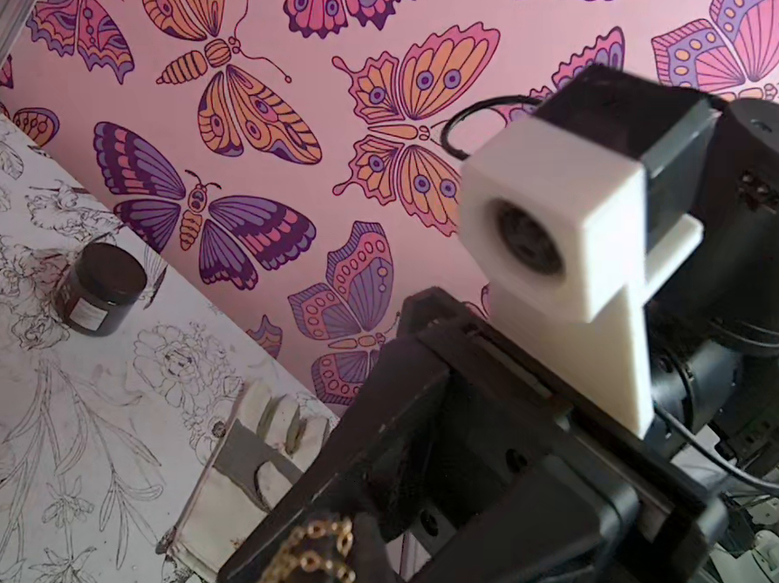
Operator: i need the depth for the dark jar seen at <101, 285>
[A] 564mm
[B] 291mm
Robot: A
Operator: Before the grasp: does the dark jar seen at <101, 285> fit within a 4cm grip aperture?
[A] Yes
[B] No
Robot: B
